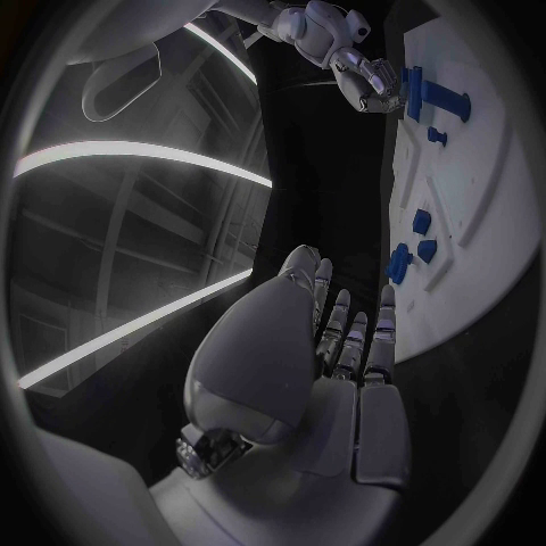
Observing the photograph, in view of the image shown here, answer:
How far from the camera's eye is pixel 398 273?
0.201m

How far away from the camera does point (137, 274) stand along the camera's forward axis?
5.494 ft
